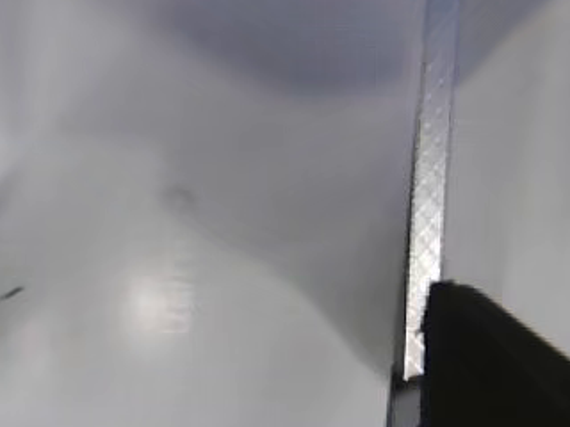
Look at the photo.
Prompt: So how far away from us is the eraser at (175, 120) in this picture, in metres?
Response: 0.126

Prompt: Please state the horizontal and vertical adjustment that aligns the gripper's axis with the eraser at (175, 120). In metres, please. Count right and up as positive.
Response: (0.001, 0.026)

